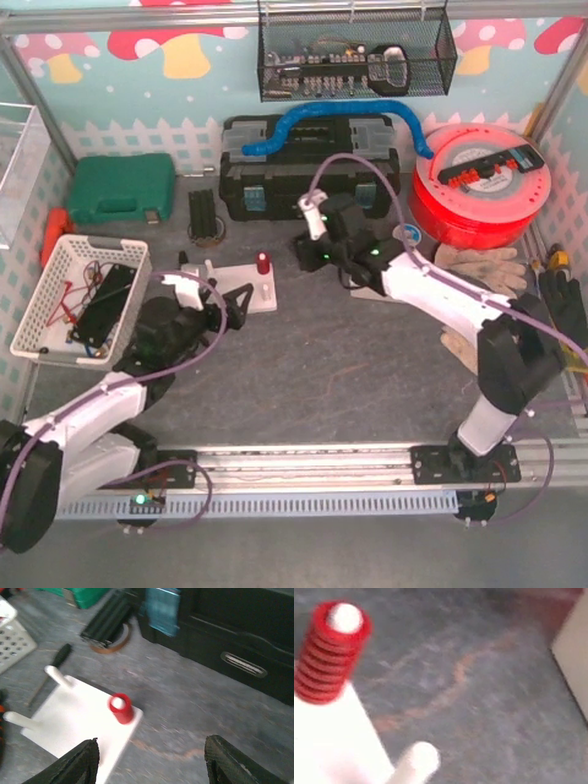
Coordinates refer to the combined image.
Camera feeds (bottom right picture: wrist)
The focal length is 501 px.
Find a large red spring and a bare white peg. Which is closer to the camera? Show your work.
Large red spring: pixel (331, 654), depth ≈ 25.2 cm
Bare white peg: pixel (401, 779), depth ≈ 21.2 cm
Compare the depths: 21.2 < 25.2
Closer to the camera: bare white peg
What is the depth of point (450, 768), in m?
0.300
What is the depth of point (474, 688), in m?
0.359
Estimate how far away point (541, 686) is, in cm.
39.2
